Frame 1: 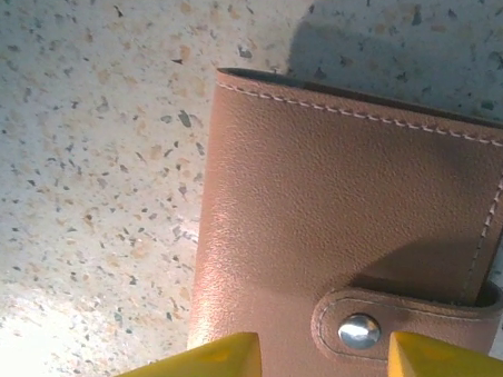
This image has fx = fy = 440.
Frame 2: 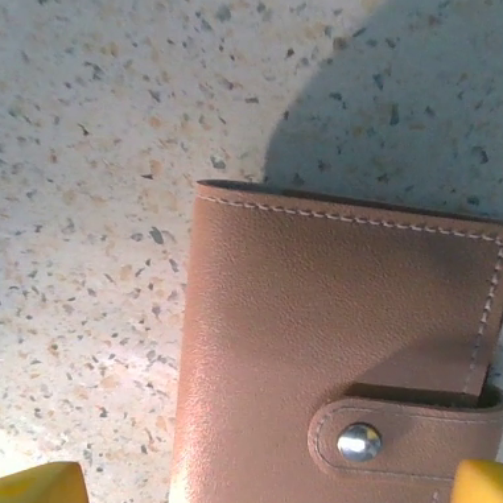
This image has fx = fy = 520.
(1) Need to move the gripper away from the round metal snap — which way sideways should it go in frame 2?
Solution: Left.
